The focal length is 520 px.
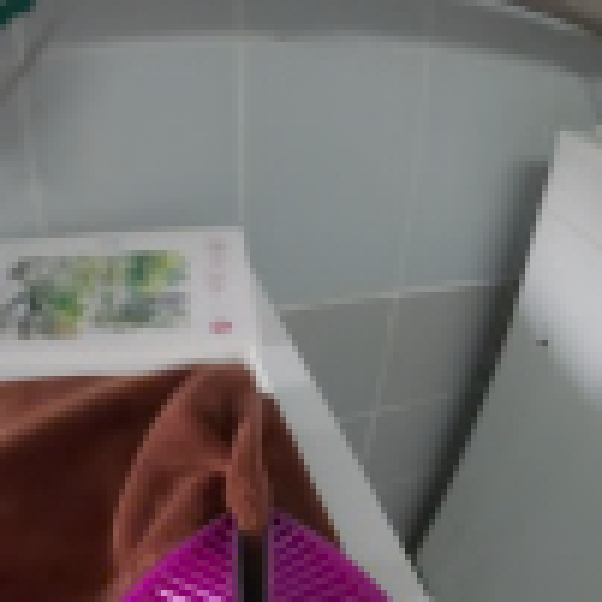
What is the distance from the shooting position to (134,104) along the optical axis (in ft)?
1.407

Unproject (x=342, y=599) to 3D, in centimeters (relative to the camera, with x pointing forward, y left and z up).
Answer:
(10.2, -1.1, -6.5)

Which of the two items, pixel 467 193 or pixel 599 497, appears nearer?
pixel 599 497

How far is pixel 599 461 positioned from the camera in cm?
46.6

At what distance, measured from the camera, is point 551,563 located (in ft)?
1.719

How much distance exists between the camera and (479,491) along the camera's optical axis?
68.8 centimetres

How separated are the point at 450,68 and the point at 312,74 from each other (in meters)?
0.161

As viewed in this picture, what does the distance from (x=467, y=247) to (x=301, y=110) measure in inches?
11.47

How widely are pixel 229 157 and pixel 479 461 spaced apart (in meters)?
0.529

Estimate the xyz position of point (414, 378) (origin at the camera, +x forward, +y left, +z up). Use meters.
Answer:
(0.739, -0.166, -0.110)

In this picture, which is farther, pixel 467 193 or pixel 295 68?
pixel 467 193

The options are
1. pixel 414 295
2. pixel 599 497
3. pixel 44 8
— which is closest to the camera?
pixel 44 8

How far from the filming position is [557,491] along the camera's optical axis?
52.8 cm

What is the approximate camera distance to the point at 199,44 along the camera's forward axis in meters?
0.420

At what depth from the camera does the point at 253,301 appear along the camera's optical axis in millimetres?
379

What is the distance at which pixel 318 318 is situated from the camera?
62.1 centimetres

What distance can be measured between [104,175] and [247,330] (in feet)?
0.739

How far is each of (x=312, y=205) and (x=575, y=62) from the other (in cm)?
41.2

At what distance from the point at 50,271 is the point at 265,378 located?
21.2 cm

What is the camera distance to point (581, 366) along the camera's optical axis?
1.634 feet

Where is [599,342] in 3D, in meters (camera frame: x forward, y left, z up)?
(0.469, -0.307, -0.040)

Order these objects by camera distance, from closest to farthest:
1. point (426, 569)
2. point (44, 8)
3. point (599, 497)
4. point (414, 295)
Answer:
1. point (44, 8)
2. point (599, 497)
3. point (414, 295)
4. point (426, 569)
